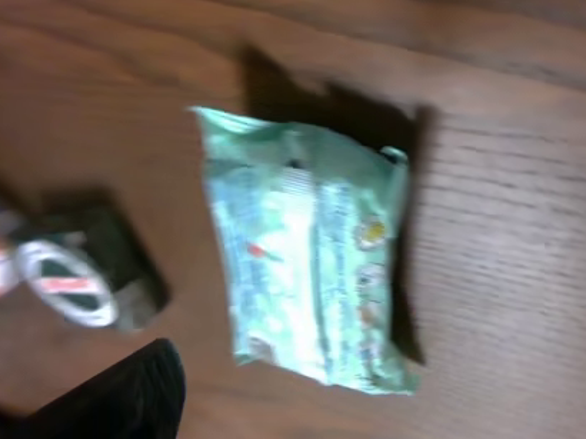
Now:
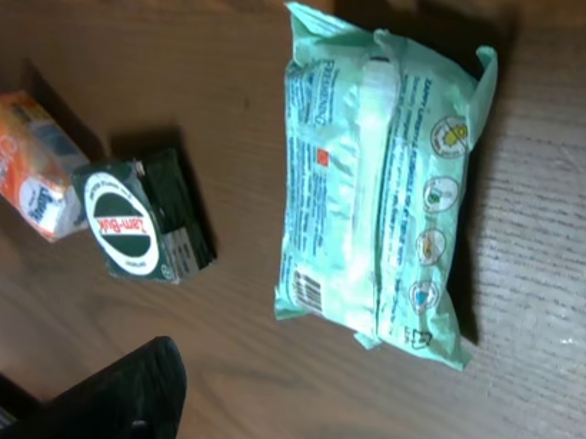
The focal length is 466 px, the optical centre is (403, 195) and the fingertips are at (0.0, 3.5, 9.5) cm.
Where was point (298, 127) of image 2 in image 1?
[226, 219]
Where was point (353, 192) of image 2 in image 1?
[290, 277]
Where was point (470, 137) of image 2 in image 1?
[389, 231]
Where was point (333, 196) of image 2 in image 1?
[272, 280]
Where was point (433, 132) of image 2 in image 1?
[355, 232]
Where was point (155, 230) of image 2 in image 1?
[105, 289]
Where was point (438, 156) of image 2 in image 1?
[362, 250]
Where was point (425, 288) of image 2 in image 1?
[368, 345]
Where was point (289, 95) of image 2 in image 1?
[212, 191]
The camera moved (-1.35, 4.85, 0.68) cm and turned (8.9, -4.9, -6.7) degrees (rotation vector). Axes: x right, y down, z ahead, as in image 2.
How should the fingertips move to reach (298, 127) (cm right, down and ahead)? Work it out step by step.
Match in image 1: (226, 219)
Lens distortion: small
Without the rotation = (226, 219) rotated by (-8.9, 4.9, 6.7) degrees = (262, 272)
Disparity in y = 272 - 127 = 145 px
Pixels from centre = 272 - 195 = 77 px
Depth = (focal length × move down - pixels from centre × move ahead) / disparity = (466 × 4.85 - 77 × 0.68) / 145 = (2260.1 - 52.36) / 145 = 2207.74 / 145 = 15.2 cm
Right of the camera = (x - centre x) × depth / focal length = (298 - 403) × 15.2 / 466 = -3.4 cm
Down from the camera = (y - centre y) × depth / focal length = (127 - 195) × 15.2 / 466 = -2.2 cm
Offset = (right, down, depth) - fingertips = (-3.4, -2.2, 15.2) - (0.0, 3.5, 9.5) = (-3.4, -5.7, 5.7) cm
Would closing now pinch that exact spot? no
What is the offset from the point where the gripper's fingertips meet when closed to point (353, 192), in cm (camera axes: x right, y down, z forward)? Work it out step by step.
Match in image 1: (290, 277)
Lens distortion: small
Without the rotation = (290, 277) rotated by (-8.9, 4.9, 6.7) degrees = (315, 340)
Disparity in y = 340 - 192 = 148 px
Pixels from centre = 340 - 195 = 145 px
Depth = (focal length × move down - pixels from centre × move ahead) / disparity = (466 × 4.85 - 145 × 0.68) / 148 = (2260.1 - 98.6) / 148 = 2161.5 / 148 = 14.6 cm
Right of the camera = (x - centre x) × depth / focal length = (353 - 403) × 14.6 / 466 = -1.6 cm
Down from the camera = (y - centre y) × depth / focal length = (192 - 195) × 14.6 / 466 = -0.1 cm
Offset = (right, down, depth) - fingertips = (-1.6, -0.1, 14.6) - (0.0, 3.5, 9.5) = (-1.6, -3.6, 5.1) cm
Would closing now pinch that exact spot? no
